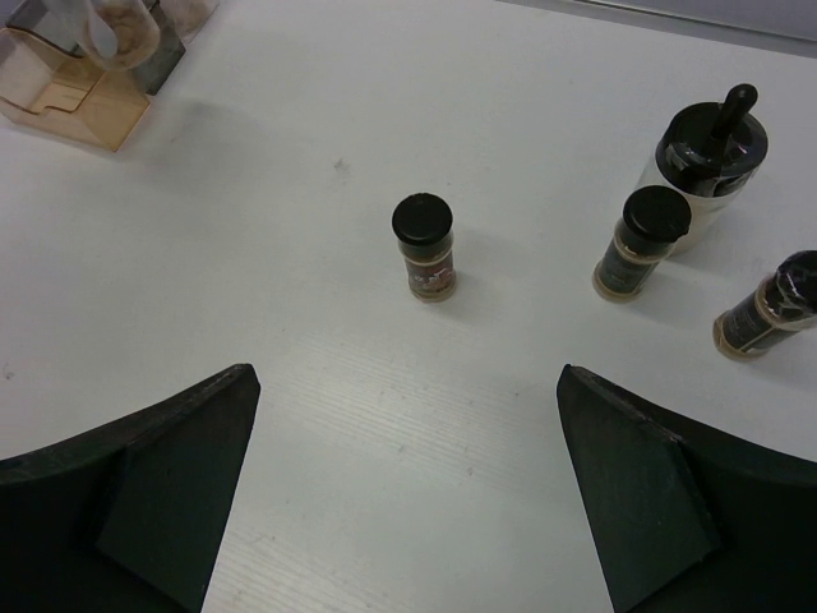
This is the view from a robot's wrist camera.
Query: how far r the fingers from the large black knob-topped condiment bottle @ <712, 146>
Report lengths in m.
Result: 0.287 m
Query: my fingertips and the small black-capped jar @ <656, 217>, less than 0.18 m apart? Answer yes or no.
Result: No
